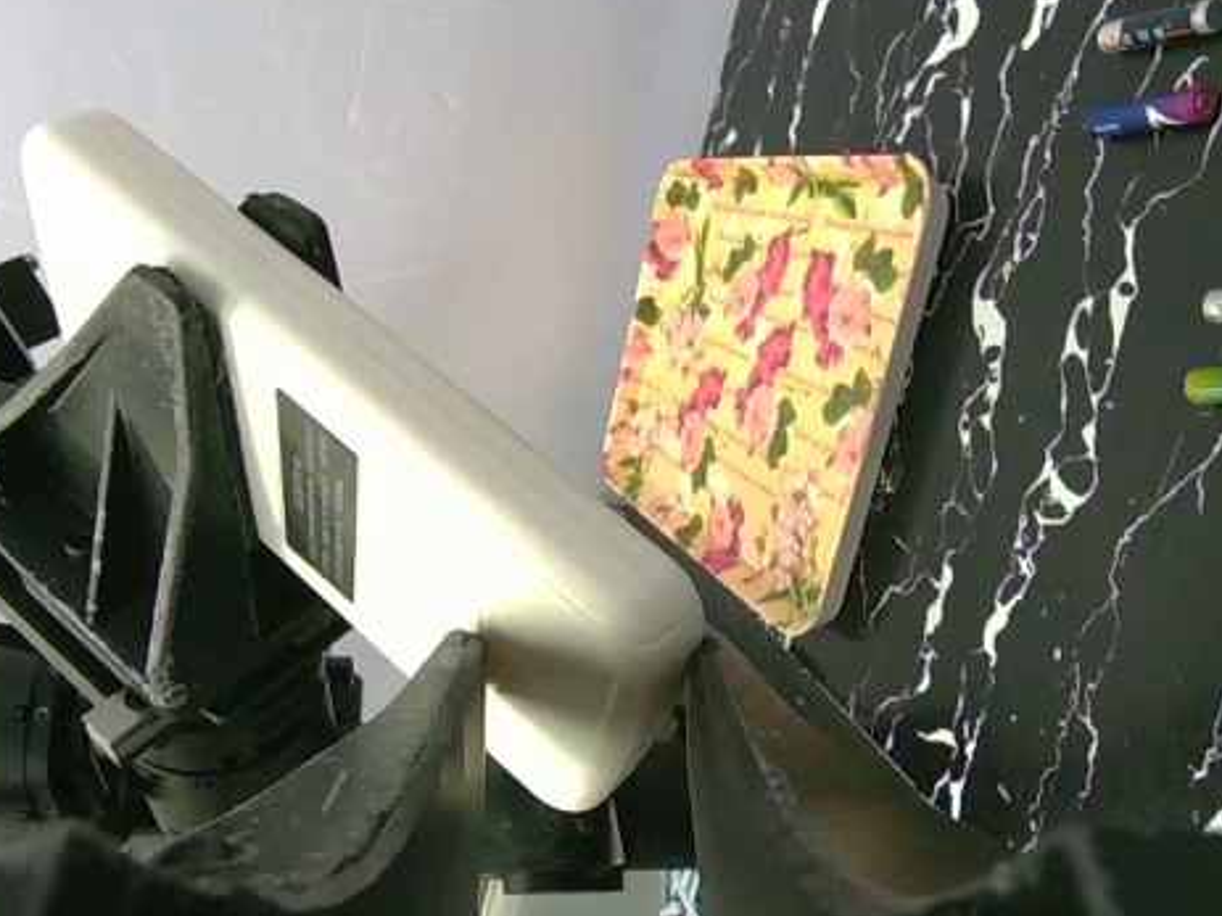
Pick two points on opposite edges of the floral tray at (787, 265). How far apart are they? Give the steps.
Physical size: about 21.6 cm
Edge pixels: (705, 562), (815, 160)
Size in the image = sqrt((815 - 705)^2 + (562 - 160)^2) = 417 px
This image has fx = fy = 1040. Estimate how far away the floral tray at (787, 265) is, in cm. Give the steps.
Depth = focal length * physical size / size in the image = 1040 * 21.6 / 417 = 53.9 cm
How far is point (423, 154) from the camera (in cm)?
64.5
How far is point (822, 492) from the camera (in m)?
0.479
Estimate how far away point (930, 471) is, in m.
0.418
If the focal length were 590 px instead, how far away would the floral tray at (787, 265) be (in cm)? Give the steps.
Depth = focal length * physical size / size in the image = 590 * 21.6 / 417 = 30.6 cm
